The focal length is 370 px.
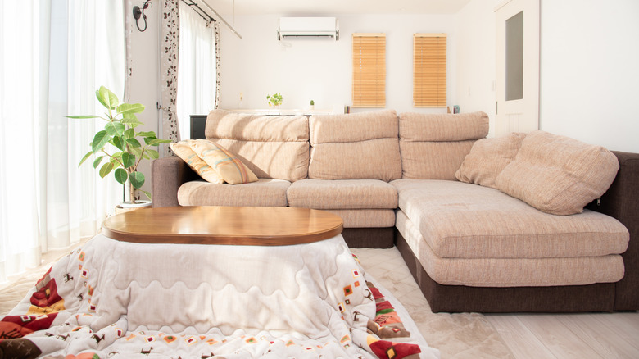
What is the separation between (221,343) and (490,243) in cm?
129

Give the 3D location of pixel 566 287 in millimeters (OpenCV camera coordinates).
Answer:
(1205, 526, 1818)

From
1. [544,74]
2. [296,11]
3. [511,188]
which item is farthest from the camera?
[296,11]

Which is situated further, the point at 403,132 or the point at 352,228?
the point at 403,132

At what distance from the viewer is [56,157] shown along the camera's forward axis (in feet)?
9.54

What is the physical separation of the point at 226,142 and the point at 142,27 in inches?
76.9

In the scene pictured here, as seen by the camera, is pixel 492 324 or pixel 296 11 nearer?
pixel 492 324

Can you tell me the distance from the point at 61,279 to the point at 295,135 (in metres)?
2.18

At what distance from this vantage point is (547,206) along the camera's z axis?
6.19 feet

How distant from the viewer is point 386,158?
3.35 meters

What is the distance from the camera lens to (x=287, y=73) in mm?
6660

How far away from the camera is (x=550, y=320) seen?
182 centimetres

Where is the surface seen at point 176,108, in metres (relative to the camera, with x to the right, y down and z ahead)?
(-1.78, -0.88, 4.64)

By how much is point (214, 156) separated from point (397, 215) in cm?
151

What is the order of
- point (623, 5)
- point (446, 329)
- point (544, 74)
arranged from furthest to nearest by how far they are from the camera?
point (544, 74), point (623, 5), point (446, 329)

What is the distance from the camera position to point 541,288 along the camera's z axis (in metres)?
1.82

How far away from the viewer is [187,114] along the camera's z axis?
208 inches

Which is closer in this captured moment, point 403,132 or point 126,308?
point 126,308

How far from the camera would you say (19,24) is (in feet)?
8.30

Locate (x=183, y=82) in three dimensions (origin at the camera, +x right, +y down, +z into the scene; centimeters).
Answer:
(-188, -134, 514)

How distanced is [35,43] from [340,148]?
244cm

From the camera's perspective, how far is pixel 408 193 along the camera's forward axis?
2611 millimetres

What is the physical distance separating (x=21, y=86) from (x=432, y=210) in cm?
282
